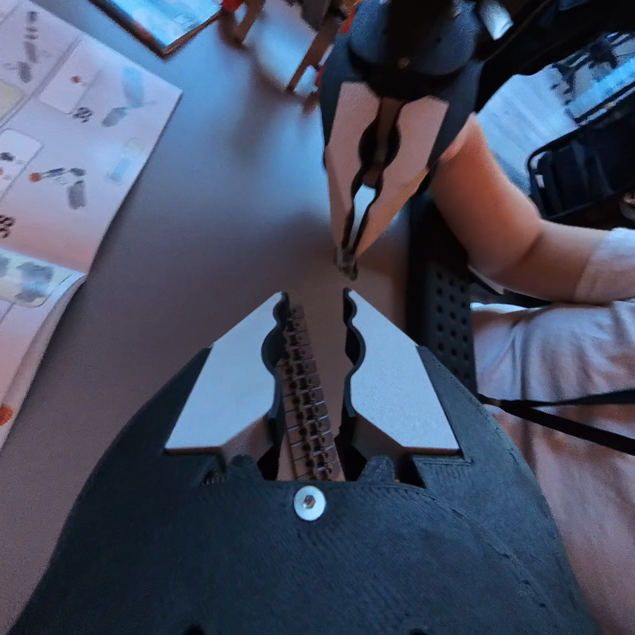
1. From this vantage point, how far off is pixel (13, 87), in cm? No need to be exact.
Roughly 17cm
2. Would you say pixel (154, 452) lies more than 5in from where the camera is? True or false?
False
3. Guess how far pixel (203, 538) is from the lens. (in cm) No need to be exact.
Roughly 5cm
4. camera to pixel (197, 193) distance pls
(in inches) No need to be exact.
Roughly 9in
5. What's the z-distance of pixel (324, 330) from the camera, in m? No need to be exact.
Roughly 0.25m
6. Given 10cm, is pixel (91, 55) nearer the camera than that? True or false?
False
